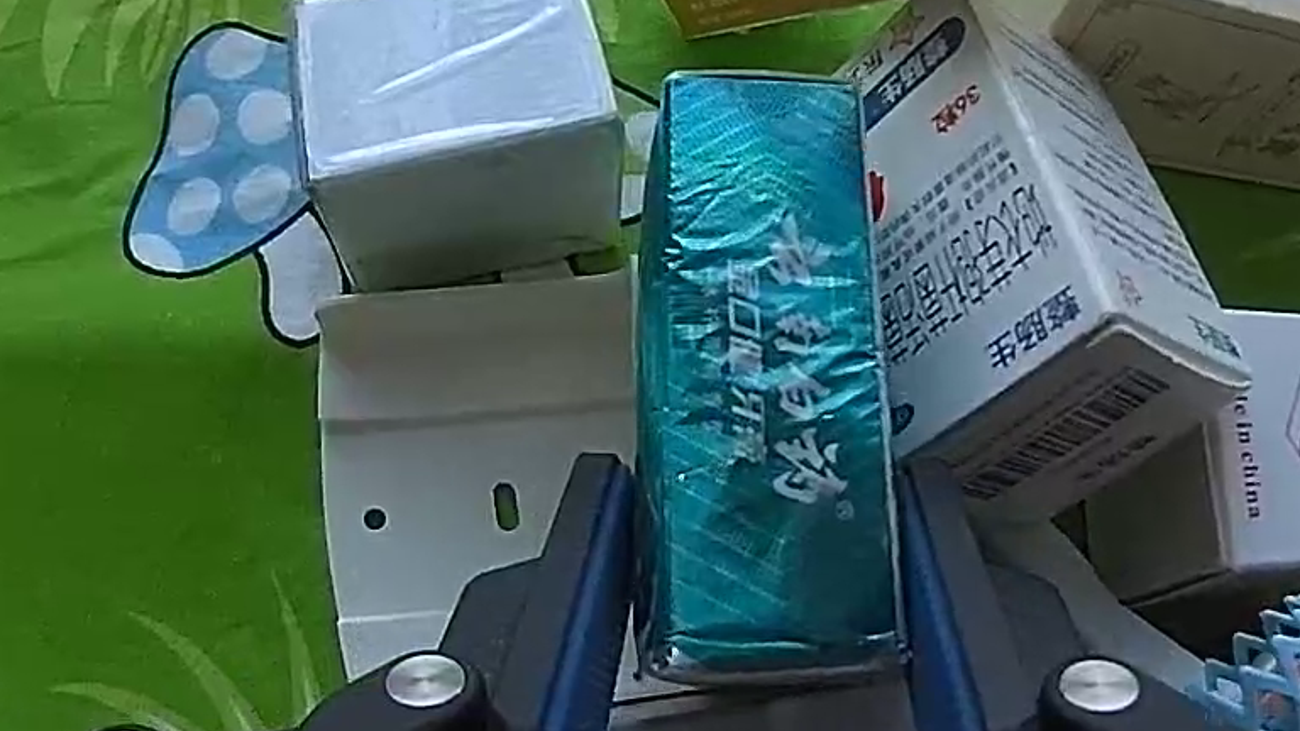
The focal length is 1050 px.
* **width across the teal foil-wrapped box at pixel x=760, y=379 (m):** 0.027
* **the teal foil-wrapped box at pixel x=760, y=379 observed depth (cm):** 11.0
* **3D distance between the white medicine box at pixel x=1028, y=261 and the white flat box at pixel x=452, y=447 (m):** 0.091
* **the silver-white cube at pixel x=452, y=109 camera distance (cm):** 13.6
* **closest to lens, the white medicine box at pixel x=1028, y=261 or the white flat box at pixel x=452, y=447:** white medicine box
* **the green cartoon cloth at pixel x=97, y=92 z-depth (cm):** 17.1
